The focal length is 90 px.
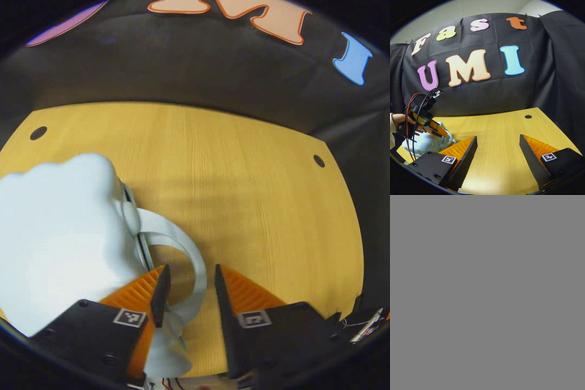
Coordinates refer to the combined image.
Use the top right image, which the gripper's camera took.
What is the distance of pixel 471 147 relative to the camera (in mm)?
111

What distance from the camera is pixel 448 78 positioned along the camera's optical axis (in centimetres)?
72.1

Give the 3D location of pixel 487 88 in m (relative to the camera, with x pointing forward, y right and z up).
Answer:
(0.732, 0.000, 0.085)

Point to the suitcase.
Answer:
(428,142)

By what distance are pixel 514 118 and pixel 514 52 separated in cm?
64.6

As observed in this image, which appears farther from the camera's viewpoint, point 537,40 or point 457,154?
point 537,40

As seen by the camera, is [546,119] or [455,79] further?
[455,79]

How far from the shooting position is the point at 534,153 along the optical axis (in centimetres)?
7.3

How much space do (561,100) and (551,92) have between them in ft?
0.448

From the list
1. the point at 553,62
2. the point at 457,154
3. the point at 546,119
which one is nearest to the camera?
the point at 457,154

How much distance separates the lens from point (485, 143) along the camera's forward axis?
0.443 metres

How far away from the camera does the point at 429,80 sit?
71.8 cm

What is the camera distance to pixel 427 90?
0.746 meters

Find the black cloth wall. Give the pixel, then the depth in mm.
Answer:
(497, 89), 728 mm

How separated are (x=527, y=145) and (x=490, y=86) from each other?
65.4cm

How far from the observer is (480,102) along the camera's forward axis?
2.540 ft

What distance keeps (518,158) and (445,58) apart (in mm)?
1009

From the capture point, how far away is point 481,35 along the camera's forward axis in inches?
24.63

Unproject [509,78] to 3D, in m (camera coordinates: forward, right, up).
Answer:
(0.693, 0.185, 0.184)
